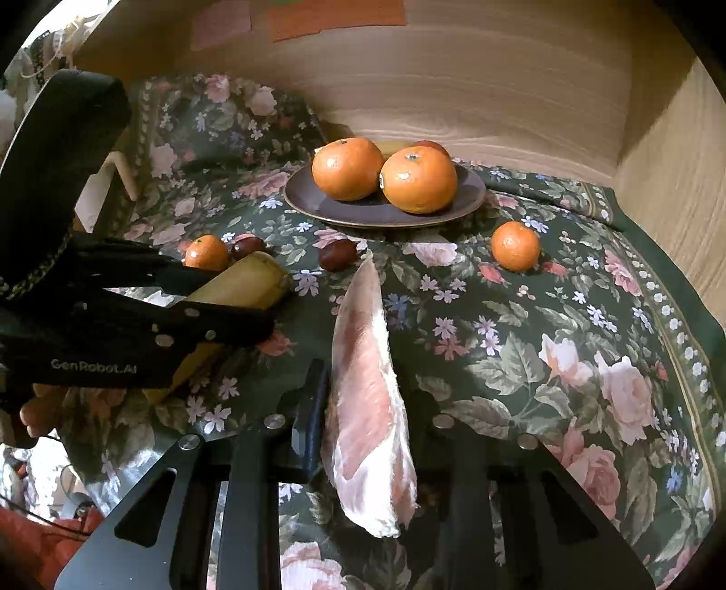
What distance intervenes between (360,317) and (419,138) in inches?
13.43

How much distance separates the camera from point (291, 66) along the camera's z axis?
0.304 metres

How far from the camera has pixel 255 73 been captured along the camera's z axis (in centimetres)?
32.1

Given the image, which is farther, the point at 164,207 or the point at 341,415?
the point at 164,207

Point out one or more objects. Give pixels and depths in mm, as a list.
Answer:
- pomelo wedge [368, 409]: 75 mm
- plate [472, 195]: 226 mm
- oranges [418, 179]: 193 mm

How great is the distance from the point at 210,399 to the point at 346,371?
0.080m

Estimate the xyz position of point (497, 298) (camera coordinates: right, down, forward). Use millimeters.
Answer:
(87, -1, 158)

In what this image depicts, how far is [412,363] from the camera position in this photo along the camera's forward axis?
0.131 metres

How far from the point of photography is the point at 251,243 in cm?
19.8

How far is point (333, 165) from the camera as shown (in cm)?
21.6

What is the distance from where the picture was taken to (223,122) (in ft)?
0.950

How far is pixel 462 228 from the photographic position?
0.217 m

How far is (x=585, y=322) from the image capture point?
0.438ft

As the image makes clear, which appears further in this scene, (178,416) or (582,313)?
(582,313)

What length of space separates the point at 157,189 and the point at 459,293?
437 millimetres

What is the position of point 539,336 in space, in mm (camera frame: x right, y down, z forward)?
(101, 20, 130)

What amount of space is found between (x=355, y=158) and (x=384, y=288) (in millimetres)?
121

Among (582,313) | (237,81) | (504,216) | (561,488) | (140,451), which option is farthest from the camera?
(237,81)
